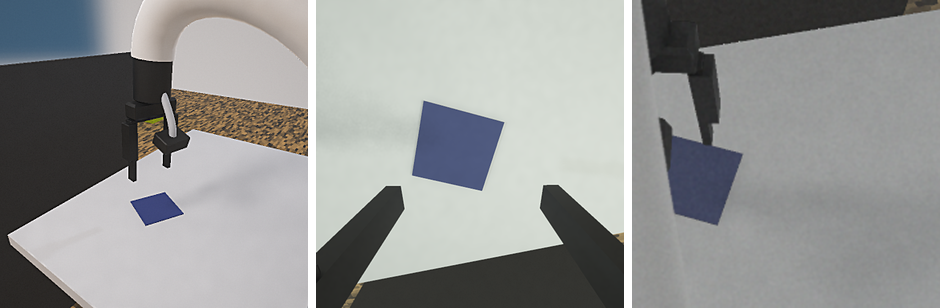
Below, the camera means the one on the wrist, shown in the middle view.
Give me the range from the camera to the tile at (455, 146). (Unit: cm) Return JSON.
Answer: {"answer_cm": 18.8}
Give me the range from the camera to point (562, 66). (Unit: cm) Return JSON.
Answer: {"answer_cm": 16.4}
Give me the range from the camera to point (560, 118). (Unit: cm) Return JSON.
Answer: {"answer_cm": 18.2}
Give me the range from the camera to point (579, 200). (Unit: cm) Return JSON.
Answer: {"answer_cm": 21.9}
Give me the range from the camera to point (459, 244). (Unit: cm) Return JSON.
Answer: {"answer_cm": 24.2}
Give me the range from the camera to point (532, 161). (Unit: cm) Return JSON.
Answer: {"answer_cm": 19.9}
